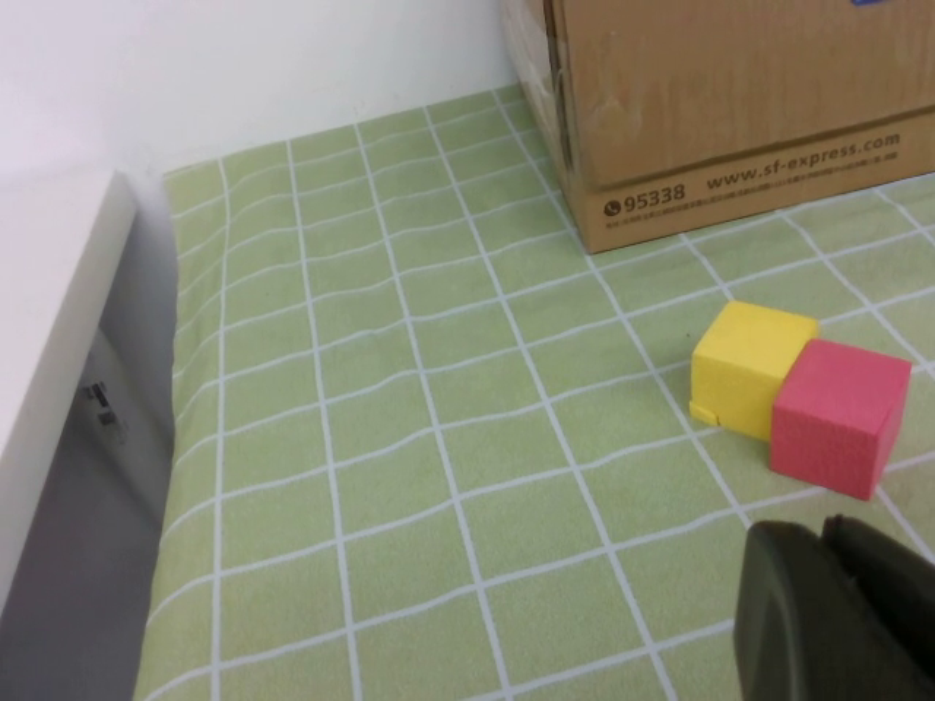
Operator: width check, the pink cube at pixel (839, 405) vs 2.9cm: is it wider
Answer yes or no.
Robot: Yes.
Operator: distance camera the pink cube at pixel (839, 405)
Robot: 305mm.
